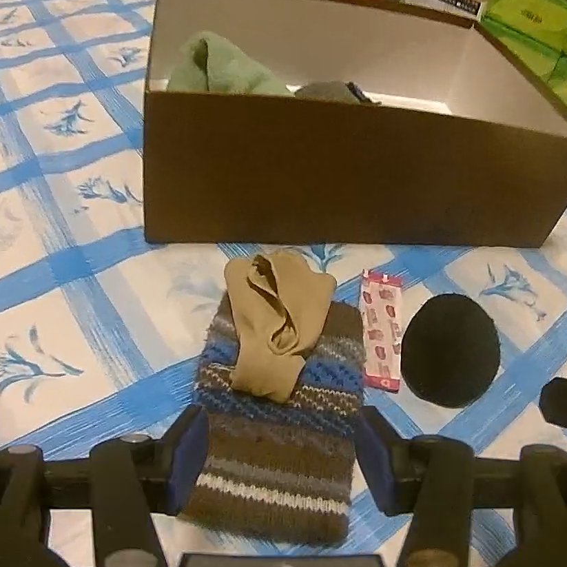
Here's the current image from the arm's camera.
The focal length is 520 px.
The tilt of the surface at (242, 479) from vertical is 86 deg.
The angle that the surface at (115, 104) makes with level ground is 0 deg.
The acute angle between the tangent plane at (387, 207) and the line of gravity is 0 deg.
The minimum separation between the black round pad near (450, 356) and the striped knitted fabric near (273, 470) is 3.4 cm.
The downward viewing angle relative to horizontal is 48 deg.
